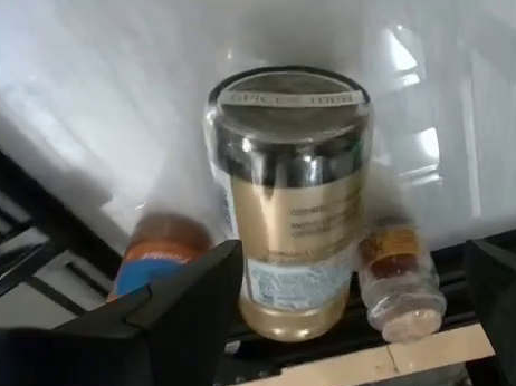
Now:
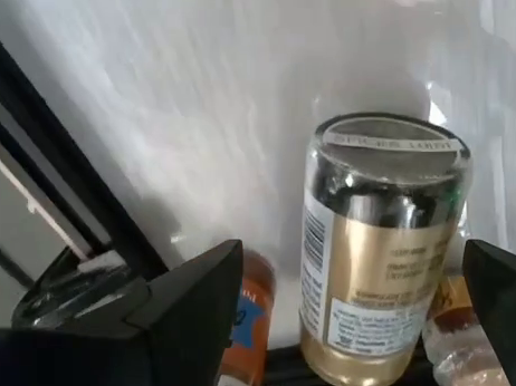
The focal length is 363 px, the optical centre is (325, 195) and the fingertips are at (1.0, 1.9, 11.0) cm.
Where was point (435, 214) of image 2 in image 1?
[339, 167]
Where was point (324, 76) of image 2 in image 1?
[227, 29]
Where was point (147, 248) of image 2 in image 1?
[76, 222]
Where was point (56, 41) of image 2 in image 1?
out of view
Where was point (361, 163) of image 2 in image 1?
[257, 125]
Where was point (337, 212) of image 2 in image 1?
[238, 177]
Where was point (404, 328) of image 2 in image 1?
[321, 281]
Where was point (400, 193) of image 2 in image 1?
[300, 152]
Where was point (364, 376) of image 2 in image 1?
[298, 327]
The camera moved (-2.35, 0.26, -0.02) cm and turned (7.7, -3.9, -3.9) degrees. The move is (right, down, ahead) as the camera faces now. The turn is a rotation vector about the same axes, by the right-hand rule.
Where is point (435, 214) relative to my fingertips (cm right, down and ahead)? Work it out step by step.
Same point in image 1: (339, 167)
Lens distortion: small
Without the rotation = (339, 167) rotated by (-7.7, 3.9, 3.9) degrees = (364, 218)
Disparity in x = 364 - 435 = -71 px
Pixels from centre = 364 - 325 = 39 px
Depth = (focal length · move right - pixels from centre · move ahead) / disparity = (363 · (-2.35) - 39 · (-0.02)) / (-71) = (-853.05 - (-0.78)) / (-71) = -852.27 / (-71) = 12.0 cm
Right of the camera = (x - centre x) · depth / focal length = (435 - 325) · 12.0 / 363 = 3.6 cm
Down from the camera = (y - centre y) · depth / focal length = (214 - 195) · 12.0 / 363 = 0.6 cm
From the fingertips = (right, down, depth) - fingertips = (3.6, 0.6, 12.0) - (1.0, 1.9, 11.0) = (2.6, -1.3, 1.0) cm
Would the fingertips close on that exact spot? maybe
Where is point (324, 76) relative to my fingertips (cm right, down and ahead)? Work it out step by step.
Same point in image 1: (227, 29)
Lens distortion: small
Without the rotation = (227, 29) rotated by (-7.7, 3.9, 3.9) degrees = (266, 82)
Disparity in x = 266 - 324 = -58 px
Pixels from centre = 266 - 325 = -59 px
Depth = (focal length · move right - pixels from centre · move ahead) / disparity = (363 · (-2.35) - (-59) · (-0.02)) / (-58) = (-853.05 - 1.18) / (-58) = -854.23 / (-58) = 14.7 cm
Right of the camera = (x - centre x) · depth / focal length = (324 - 325) · 14.7 / 363 = 0.0 cm
Down from the camera = (y - centre y) · depth / focal length = (76 - 195) · 14.7 / 363 = -4.8 cm
From the fingertips = (right, down, depth) - fingertips = (0.0, -4.8, 14.7) - (1.0, 1.9, 11.0) = (-1.0, -6.7, 3.7) cm
Would the fingertips close on that exact spot? no
